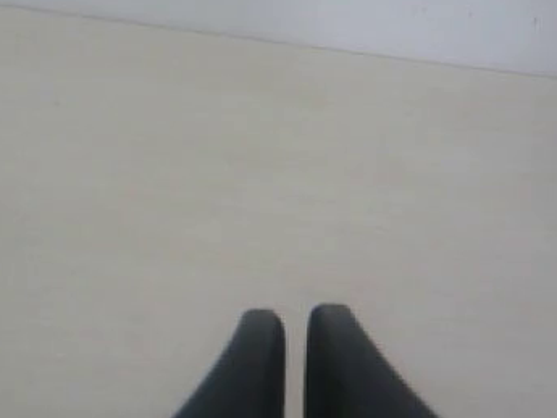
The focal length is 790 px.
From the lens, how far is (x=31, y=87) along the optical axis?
0.582 metres

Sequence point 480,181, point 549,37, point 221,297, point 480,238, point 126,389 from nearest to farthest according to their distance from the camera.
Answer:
point 126,389
point 221,297
point 480,238
point 480,181
point 549,37

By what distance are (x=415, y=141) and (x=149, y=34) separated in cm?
26.0

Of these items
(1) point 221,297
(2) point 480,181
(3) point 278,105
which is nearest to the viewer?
(1) point 221,297

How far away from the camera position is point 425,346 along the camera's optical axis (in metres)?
0.391

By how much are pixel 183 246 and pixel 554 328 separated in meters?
0.202

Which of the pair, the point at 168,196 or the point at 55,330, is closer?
the point at 55,330

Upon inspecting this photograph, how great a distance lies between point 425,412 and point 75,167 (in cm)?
43.9

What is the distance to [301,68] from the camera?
64.9cm

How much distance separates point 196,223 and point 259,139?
0.109 m

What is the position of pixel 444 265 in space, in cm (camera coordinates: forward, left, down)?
(44.5, -9.3, 3.2)

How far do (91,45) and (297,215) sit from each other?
27.7 cm

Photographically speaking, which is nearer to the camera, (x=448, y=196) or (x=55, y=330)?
(x=55, y=330)

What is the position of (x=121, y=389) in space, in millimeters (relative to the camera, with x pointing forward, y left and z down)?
(355, 69, 79)

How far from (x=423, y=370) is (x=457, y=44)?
371 millimetres

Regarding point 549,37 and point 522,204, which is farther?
point 549,37

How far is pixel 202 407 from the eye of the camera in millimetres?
86

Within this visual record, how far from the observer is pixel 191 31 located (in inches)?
27.33

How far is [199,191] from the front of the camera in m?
0.488

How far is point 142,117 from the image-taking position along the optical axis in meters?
0.561

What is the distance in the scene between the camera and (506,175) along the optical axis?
53.4 centimetres

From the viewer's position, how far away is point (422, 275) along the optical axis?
1.433 feet

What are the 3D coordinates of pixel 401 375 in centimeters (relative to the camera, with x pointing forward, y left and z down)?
(37.5, -5.8, 7.8)
